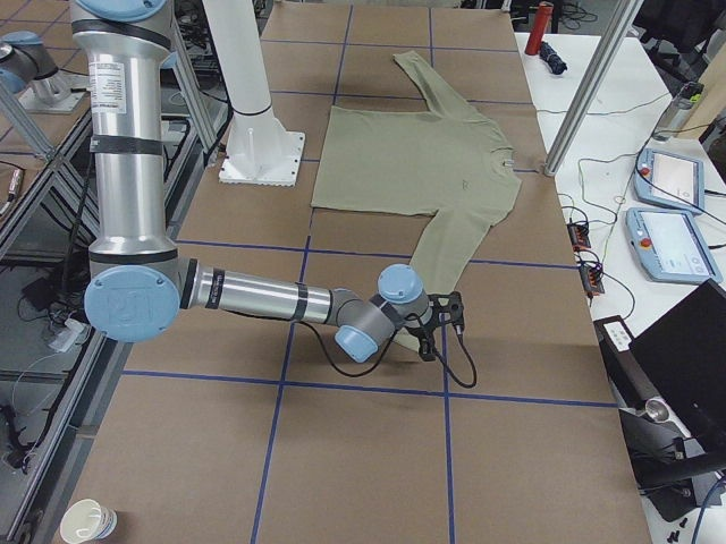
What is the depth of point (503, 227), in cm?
131.0
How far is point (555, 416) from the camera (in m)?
0.98
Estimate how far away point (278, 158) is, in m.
1.46
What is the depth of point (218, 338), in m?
1.09
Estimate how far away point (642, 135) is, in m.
1.72
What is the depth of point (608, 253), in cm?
138.2
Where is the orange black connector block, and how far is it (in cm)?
(580, 237), 137.5 cm
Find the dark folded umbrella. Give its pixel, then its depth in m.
(556, 65), 1.968 m
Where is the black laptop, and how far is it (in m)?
(683, 355), 0.859 m
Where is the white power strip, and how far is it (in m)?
(64, 342), 1.845 m
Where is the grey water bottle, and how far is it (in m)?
(686, 101), 1.571 m
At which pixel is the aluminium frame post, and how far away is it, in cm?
(621, 20), 101.3 cm
